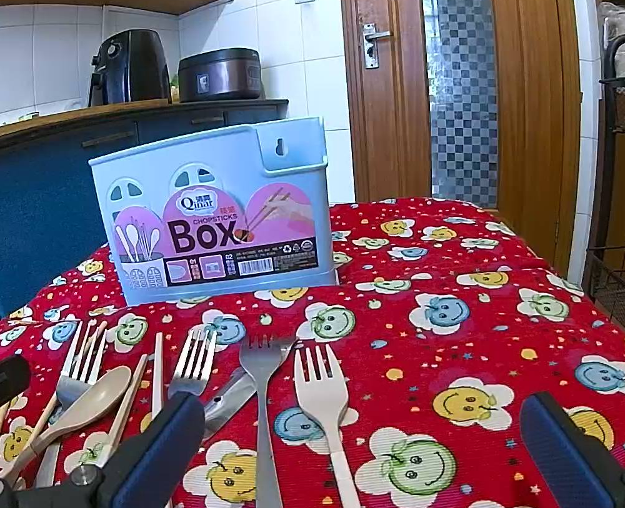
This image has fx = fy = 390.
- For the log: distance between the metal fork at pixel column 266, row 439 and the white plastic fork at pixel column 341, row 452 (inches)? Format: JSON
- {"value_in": 1.4}
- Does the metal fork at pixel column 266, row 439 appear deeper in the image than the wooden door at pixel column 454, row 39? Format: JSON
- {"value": false}
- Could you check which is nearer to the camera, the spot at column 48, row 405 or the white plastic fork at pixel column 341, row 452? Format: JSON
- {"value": "white plastic fork at pixel column 341, row 452"}
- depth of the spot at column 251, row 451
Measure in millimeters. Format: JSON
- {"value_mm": 151}
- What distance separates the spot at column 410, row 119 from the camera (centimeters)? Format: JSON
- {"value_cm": 131.0}
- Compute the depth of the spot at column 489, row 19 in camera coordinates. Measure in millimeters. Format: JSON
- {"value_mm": 1078}
